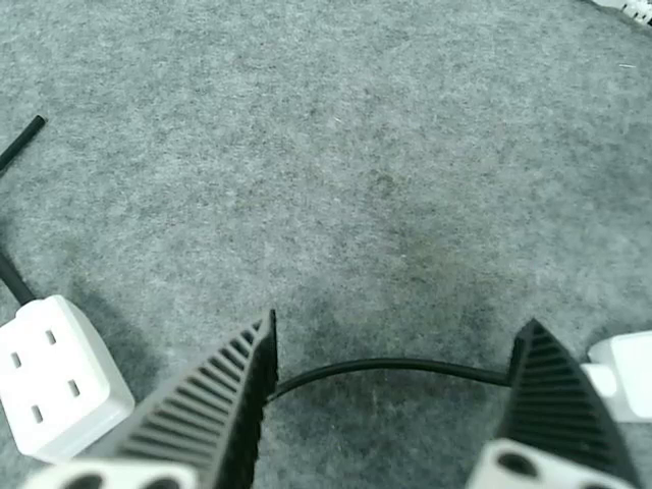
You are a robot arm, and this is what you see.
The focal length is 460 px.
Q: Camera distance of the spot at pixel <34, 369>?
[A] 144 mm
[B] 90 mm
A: [A]
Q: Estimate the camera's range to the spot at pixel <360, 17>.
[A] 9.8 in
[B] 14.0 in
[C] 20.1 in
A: [A]
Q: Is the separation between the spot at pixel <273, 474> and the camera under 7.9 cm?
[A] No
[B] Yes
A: [A]
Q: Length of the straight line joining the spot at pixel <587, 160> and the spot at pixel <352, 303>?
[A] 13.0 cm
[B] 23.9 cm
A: [A]
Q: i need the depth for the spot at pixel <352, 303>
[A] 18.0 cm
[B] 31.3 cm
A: [A]
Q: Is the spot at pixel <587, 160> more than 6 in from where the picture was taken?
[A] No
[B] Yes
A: [B]
